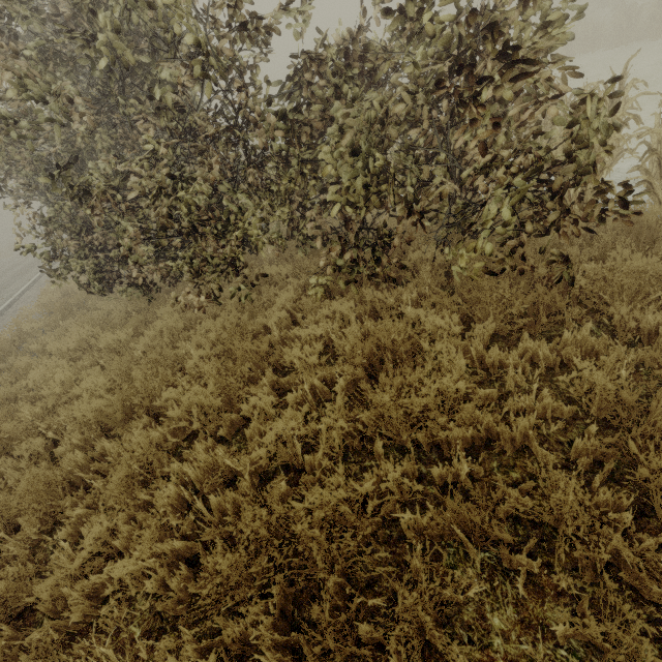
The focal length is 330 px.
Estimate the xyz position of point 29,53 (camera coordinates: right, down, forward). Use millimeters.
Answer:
(-3313, -3051, 3637)

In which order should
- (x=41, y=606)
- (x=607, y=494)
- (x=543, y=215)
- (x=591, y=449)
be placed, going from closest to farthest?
(x=607, y=494) → (x=591, y=449) → (x=41, y=606) → (x=543, y=215)

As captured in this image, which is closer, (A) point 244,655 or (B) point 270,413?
(A) point 244,655

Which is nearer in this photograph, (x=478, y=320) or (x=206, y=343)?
(x=478, y=320)

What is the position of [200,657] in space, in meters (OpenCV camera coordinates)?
(-0.87, 2.18, 2.21)

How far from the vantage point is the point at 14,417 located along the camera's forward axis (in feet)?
16.6

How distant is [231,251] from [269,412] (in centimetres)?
205

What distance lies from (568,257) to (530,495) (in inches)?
93.0

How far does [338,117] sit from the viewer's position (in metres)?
4.04

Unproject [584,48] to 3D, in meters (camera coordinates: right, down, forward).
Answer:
(16.33, -18.19, 21.28)

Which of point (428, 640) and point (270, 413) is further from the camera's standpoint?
point (270, 413)

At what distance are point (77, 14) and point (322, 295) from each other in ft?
16.4

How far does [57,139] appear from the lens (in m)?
5.75

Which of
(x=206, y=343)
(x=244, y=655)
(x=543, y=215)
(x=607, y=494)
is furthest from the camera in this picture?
(x=206, y=343)

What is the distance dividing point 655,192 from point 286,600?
21.0 feet

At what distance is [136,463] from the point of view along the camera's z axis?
3.54 meters

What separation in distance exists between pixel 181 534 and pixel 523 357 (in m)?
3.71

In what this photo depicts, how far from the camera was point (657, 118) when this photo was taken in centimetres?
530

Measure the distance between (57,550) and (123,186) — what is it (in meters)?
5.65

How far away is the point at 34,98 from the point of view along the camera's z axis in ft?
11.7

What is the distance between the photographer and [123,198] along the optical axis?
5.84 m

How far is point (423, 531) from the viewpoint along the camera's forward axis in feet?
8.13

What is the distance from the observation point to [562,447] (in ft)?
9.02
